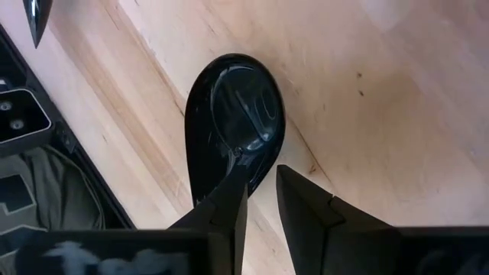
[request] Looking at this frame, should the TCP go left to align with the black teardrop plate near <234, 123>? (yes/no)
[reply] yes
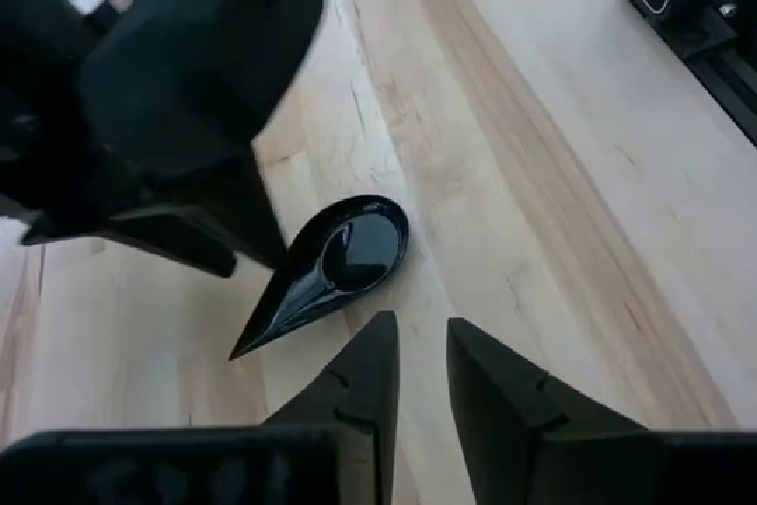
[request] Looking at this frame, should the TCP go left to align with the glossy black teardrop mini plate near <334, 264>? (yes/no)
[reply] yes
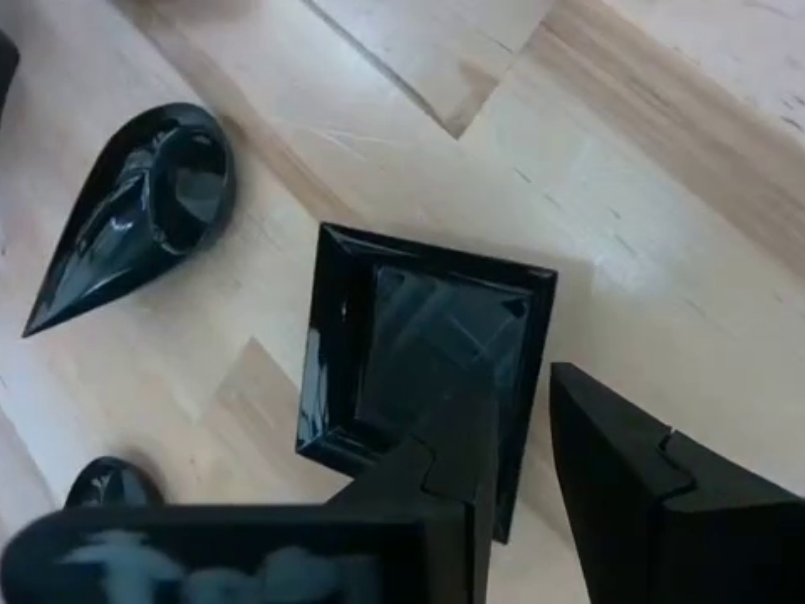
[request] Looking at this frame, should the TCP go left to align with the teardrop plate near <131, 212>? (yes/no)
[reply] yes
